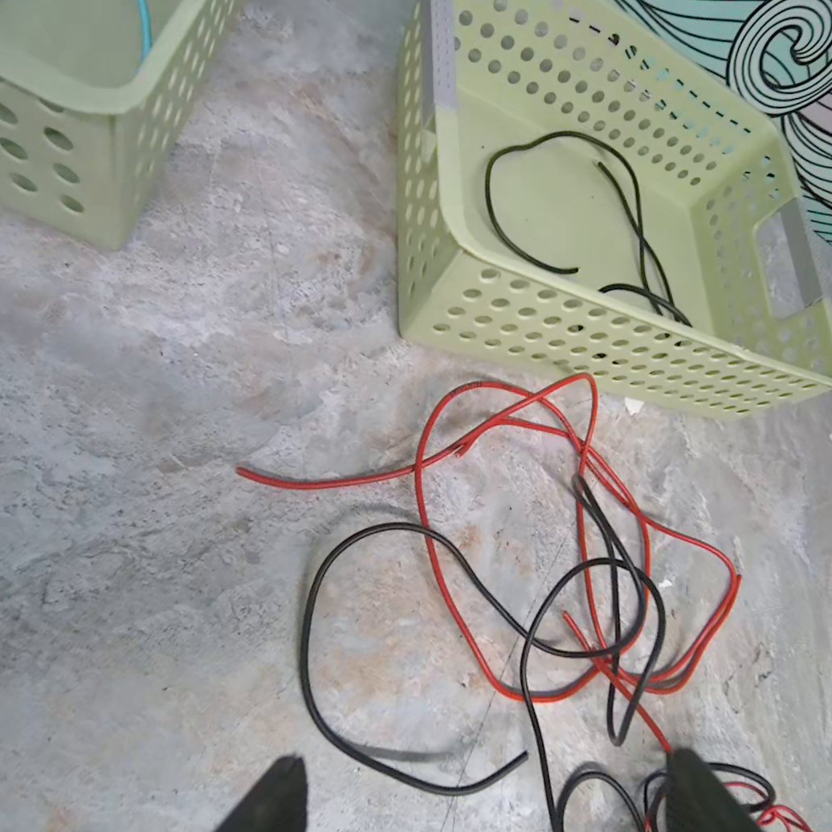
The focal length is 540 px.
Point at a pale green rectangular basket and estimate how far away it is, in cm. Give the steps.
Position in the image: (524, 57)
Edges: (622, 393), (625, 15)
Span in pixels = sqrt((625 - 622)^2 + (393 - 15)^2) = 378 px
Real span: about 22.1 cm
Distance = focal length * real span / span in pixels = 540 * 22.1 / 378 = 31.6 cm
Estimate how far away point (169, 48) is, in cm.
16.7
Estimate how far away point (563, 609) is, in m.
0.28
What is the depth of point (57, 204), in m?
0.20
